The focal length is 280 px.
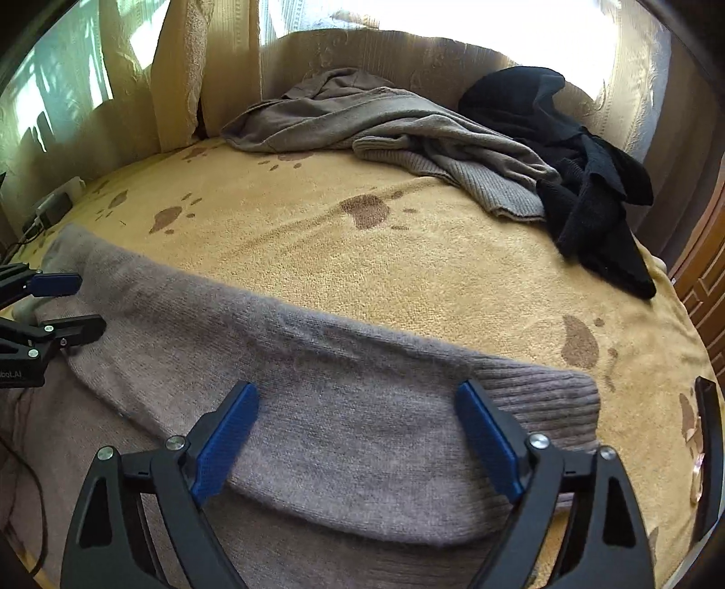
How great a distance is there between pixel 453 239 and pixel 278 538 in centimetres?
20.0

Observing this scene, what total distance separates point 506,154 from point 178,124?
0.43 m

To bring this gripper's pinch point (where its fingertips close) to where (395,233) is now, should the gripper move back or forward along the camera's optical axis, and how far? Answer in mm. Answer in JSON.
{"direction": "forward", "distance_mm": 56}

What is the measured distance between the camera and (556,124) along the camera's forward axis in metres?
0.24

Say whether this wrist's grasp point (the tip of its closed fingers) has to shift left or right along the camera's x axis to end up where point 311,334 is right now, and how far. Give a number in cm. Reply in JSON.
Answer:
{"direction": "left", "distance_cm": 2.1}

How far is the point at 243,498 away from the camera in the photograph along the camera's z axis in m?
0.08

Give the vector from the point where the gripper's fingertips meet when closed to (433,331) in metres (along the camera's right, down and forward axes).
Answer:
(0.038, -0.025, 0.010)

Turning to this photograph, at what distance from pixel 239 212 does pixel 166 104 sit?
0.26 meters

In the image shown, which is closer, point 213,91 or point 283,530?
point 283,530

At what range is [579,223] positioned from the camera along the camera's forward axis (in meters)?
0.16

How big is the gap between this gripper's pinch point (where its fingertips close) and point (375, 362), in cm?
1.9

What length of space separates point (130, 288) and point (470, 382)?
0.20 metres

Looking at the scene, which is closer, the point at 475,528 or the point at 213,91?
the point at 475,528

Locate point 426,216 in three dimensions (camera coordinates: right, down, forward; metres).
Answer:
(0.053, -0.070, 0.200)

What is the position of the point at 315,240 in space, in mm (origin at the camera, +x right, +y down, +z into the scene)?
(-28, -46, 182)

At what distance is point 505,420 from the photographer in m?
0.08

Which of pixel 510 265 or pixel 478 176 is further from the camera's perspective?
pixel 478 176

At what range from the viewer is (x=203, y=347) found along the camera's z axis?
120mm

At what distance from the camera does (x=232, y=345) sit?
12.1 centimetres

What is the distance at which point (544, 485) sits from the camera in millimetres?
48

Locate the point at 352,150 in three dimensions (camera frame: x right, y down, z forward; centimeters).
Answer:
(-0.5, -17.9, 27.9)

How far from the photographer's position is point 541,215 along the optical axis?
0.637ft

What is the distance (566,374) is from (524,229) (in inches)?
5.72

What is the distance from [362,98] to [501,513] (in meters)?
0.40

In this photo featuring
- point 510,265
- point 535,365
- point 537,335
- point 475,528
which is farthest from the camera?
point 510,265

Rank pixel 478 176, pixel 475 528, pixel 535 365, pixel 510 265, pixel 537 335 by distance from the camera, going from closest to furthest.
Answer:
pixel 475 528, pixel 535 365, pixel 537 335, pixel 510 265, pixel 478 176

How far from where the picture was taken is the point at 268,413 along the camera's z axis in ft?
0.34
